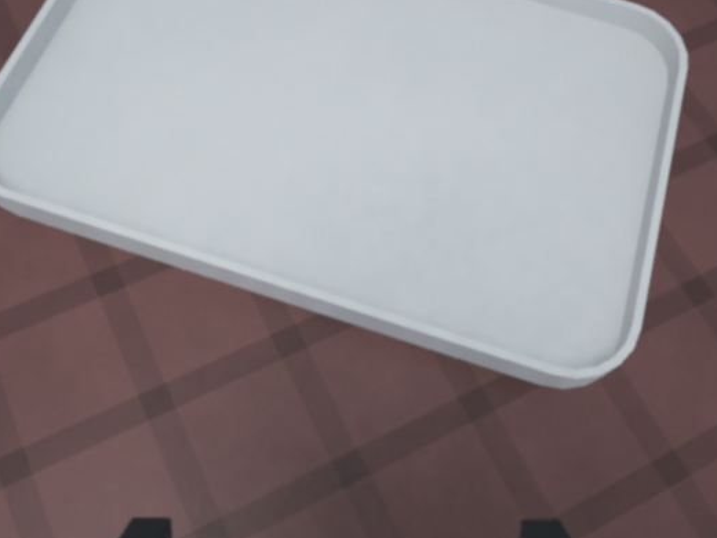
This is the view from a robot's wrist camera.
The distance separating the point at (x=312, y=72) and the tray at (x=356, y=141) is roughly 1.3 inches.
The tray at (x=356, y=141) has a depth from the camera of 10.4 inches.
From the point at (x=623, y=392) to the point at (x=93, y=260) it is 7.1 inches.
